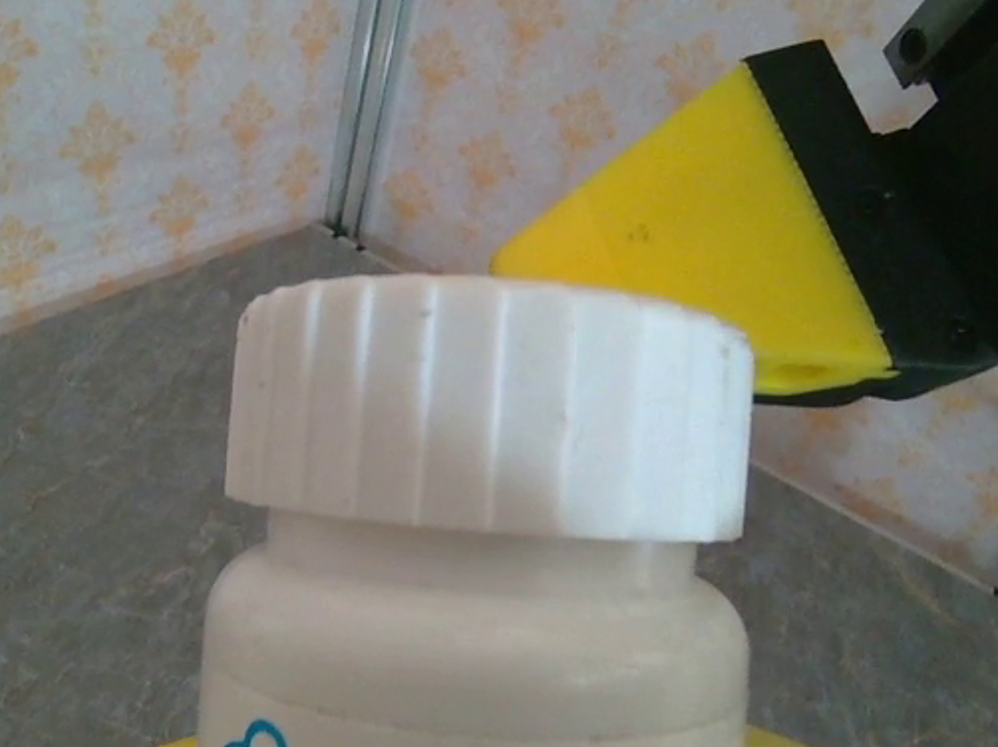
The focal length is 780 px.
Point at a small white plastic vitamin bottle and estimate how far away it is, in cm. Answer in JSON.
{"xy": [474, 726], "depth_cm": 4.8}
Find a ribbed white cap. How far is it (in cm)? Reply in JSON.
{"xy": [478, 404], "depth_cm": 4.8}
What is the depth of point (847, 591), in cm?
51.5
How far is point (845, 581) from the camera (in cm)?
52.2
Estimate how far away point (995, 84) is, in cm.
11.7
